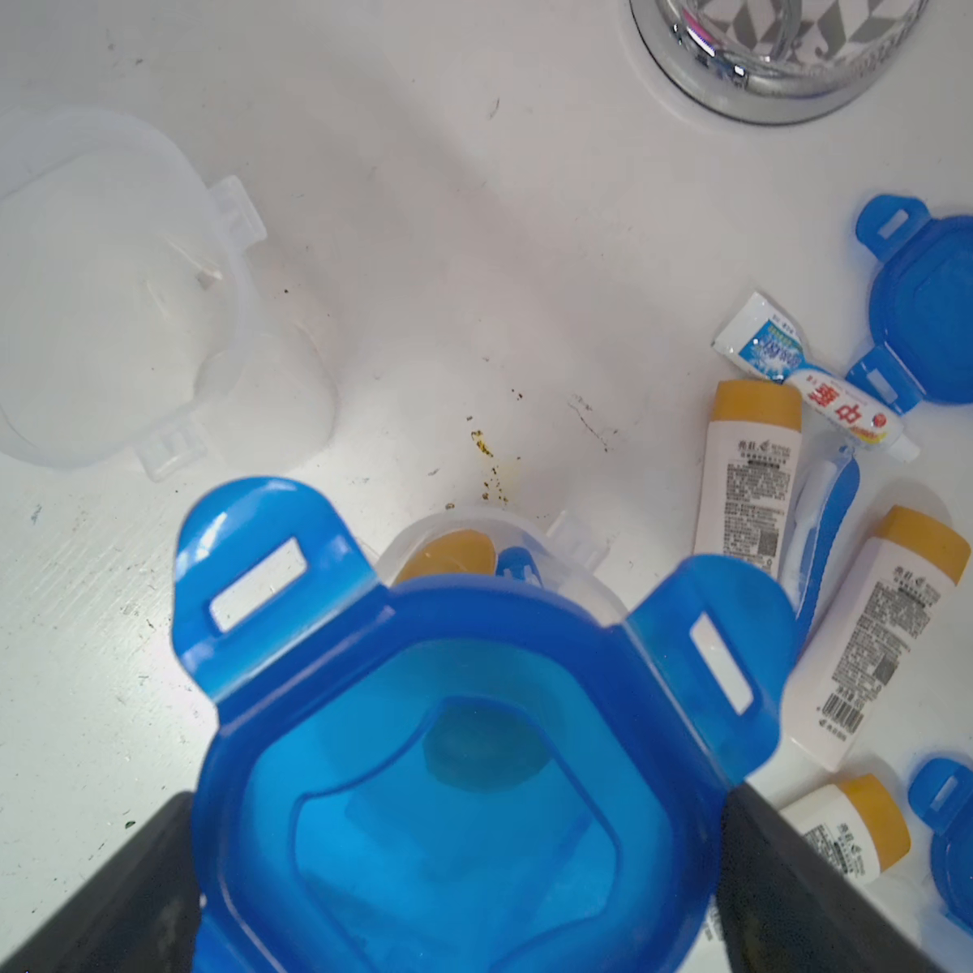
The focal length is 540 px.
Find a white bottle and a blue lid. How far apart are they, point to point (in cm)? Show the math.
White bottle: at (753, 427), depth ~ 25.3 cm
Blue lid: at (959, 292), depth ~ 27.0 cm
Gap in the image plane ~ 13.1 cm
Depth gap = 27.0 - 25.3 = 1.7 cm
Straight-line distance = sqrt(gap in the image plane**2 + depth gap**2) = sqrt(13.1**2 + 1.7**2) = 13.2 cm
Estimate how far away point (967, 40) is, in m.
0.28
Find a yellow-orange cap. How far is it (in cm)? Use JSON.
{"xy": [910, 529], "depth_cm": 25.8}
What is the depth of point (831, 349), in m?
0.28
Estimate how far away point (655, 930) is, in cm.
8.9
